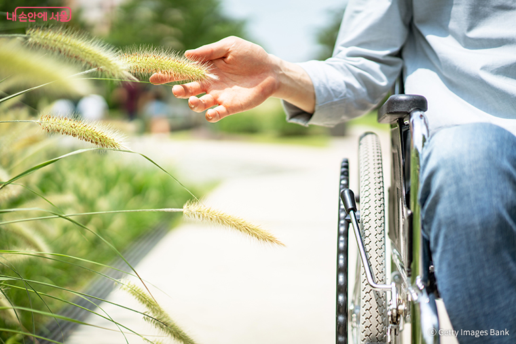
From the camera's viewpoint, the farther of point (373, 169) and point (443, 179) is point (373, 169).
The distance from the wheelchair brake lever at pixel (363, 256) to the pennisetum grass at pixel (79, 49) is 401 mm.
Between the pennisetum grass at pixel (79, 49) and point (235, 74), the one lying at greater depth is point (235, 74).
Looking through the camera, the wheelchair brake lever is about 624 mm away.
Point (235, 74) lies at a distance from point (373, 169) of about 231 mm.
As far as I can tell, point (49, 42) is 649 mm from the camera.
The distance from point (443, 179) to point (49, 42) is 457 mm.
